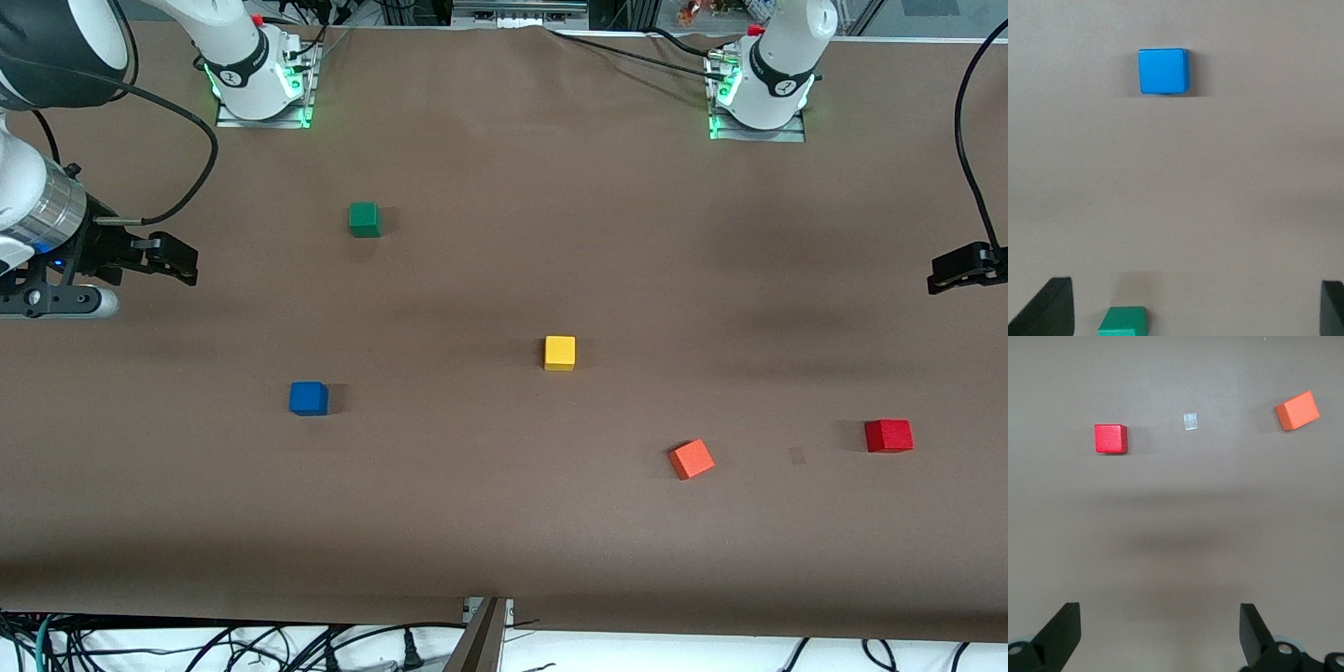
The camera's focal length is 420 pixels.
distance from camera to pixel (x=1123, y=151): 549 mm
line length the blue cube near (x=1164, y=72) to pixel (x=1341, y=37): 214 mm
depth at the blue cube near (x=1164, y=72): 463 mm
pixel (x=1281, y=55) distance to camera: 487 mm
